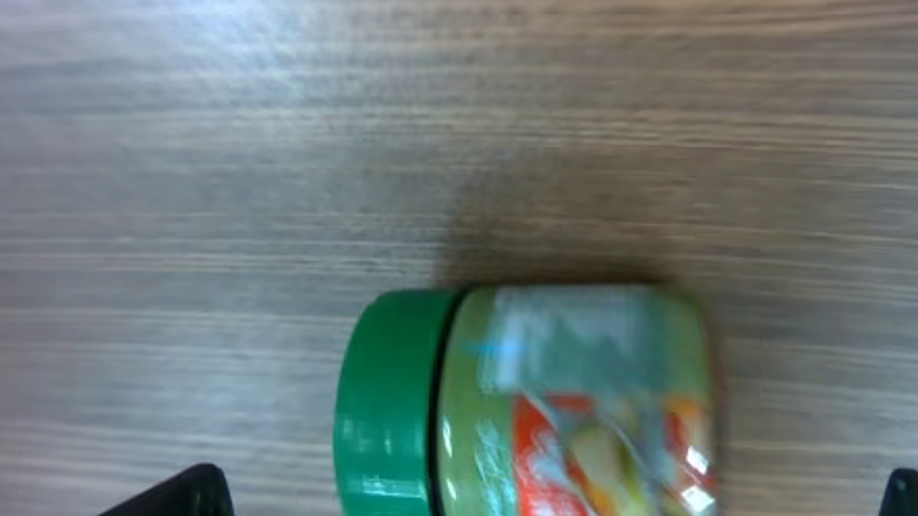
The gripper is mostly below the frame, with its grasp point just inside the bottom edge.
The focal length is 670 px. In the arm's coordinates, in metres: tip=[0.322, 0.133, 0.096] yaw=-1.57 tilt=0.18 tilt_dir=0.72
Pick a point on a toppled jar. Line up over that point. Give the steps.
Toppled jar: at (529, 425)
Where the gripper would land: (588, 329)
Offset right in the image: about -0.011 m
Offset up in the image: about -0.017 m
Image right, in the arm's axes = (cos(yaw), sin(yaw)) = (cos(-1.57), sin(-1.57)) = (0.001, -1.000)
Image up, in the arm's axes = (-sin(yaw), cos(yaw)) = (1.000, 0.001)
Move = offset right * image right + offset up * image up = -0.011 * (0.001, -1.000) + (-0.017) * (1.000, 0.001) = (-0.017, 0.011) m
Goal = tip + move = (0.322, 0.133) + (-0.017, 0.011) = (0.305, 0.144) m
Distance to move = sqrt((-0.017)^2 + 0.011^2) = 0.02025 m
Lined up before moving (within 0.02 m)? 0.02025 >= 0.02, so no
